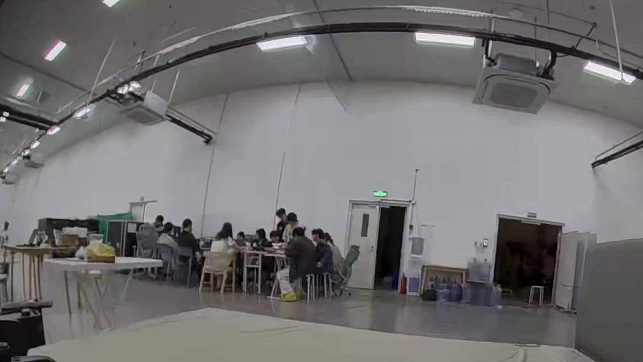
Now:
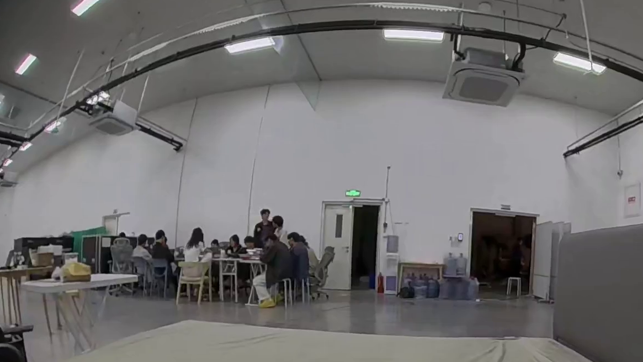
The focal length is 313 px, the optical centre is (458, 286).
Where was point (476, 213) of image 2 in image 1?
[502, 220]
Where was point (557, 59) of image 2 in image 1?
[587, 68]
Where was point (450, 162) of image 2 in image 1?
[478, 167]
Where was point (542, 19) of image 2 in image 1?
[572, 27]
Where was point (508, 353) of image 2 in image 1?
[529, 360]
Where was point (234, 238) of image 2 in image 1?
[260, 232]
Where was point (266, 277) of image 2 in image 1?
[290, 272]
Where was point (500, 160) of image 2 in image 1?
[528, 167]
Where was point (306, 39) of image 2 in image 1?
[338, 39]
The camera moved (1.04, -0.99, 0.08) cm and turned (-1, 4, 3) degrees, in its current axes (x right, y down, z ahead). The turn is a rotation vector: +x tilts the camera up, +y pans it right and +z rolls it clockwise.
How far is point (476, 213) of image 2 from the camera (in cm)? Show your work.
Match in image 1: (502, 220)
Lens distortion: small
With the camera's turn undone = (502, 220) rotated by (1, -4, -3) degrees = (476, 213)
Disparity in x = 476 − 476 = 0 px, too small to triangulate
Depth by eye ≈ 755.7 cm
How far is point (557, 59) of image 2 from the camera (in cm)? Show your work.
Match in image 1: (587, 68)
Lens distortion: too large to triangulate
Depth by eye ≈ 524.9 cm
